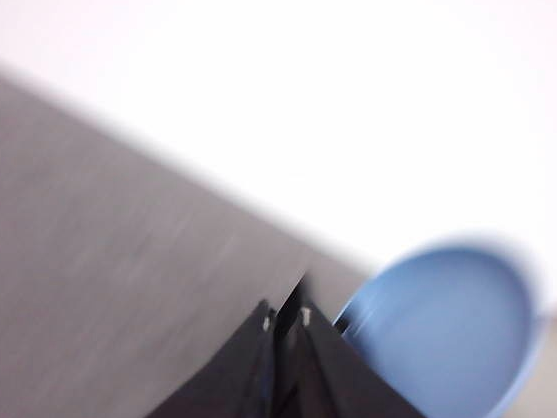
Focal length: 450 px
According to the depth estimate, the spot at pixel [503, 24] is 58.7 cm from the camera.
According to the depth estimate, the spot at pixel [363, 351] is 39.1 cm from the camera.
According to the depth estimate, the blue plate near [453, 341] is 35.5 cm from the camera.
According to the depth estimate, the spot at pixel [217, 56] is 67.0 cm from the camera.
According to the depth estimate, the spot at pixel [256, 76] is 67.8 cm from the camera.
